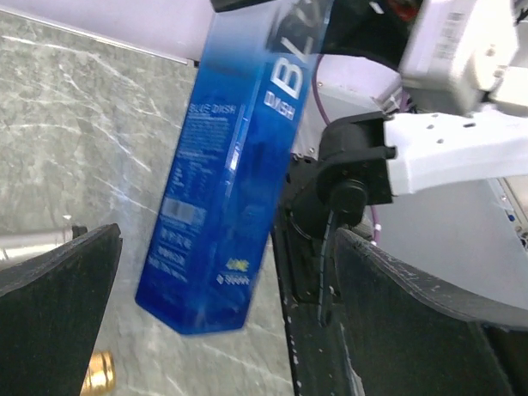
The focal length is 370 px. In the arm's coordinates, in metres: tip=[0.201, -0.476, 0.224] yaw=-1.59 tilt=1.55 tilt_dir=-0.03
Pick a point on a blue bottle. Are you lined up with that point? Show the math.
Blue bottle: pixel (203, 263)
Going straight down, the gripper lands at: (166, 316)
Offset right in the picture: about 0.011 m
Offset up in the picture: about 0.023 m
Picture right, in the arm's axes = (cos(yaw), sin(yaw)) = (cos(-1.59), sin(-1.59)) = (-0.019, -1.000)
Picture up, in the arm's axes = (-sin(yaw), cos(yaw)) = (1.000, -0.019)
Move = offset right * picture right + offset up * picture up = 0.011 * (-0.019, -1.000) + 0.023 * (1.000, -0.019) = (0.023, -0.011) m
Goal = tip + move = (0.201, -0.476) + (0.023, -0.011) = (0.224, -0.487) m
Distance to move = sqrt(0.023^2 + (-0.011)^2) = 0.025 m
Lined up (within 0.02 m)? 0.025 >= 0.02, so no
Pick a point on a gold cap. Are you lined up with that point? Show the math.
Gold cap: pixel (96, 380)
Going straight down, the gripper lands at: (166, 316)
Offset right in the picture: about -0.029 m
Offset up in the picture: about -0.029 m
Picture right, in the arm's axes = (cos(yaw), sin(yaw)) = (cos(-1.59), sin(-1.59)) = (-0.019, -1.000)
Picture up, in the arm's axes = (-sin(yaw), cos(yaw)) = (1.000, -0.019)
Move = offset right * picture right + offset up * picture up = -0.029 * (-0.019, -1.000) + (-0.029) * (1.000, -0.019) = (-0.028, 0.030) m
Goal = tip + move = (0.201, -0.476) + (-0.028, 0.030) = (0.173, -0.446) m
Distance to move = sqrt((-0.028)^2 + 0.030^2) = 0.041 m
Lined up (within 0.02 m)? 0.041 >= 0.02, so no
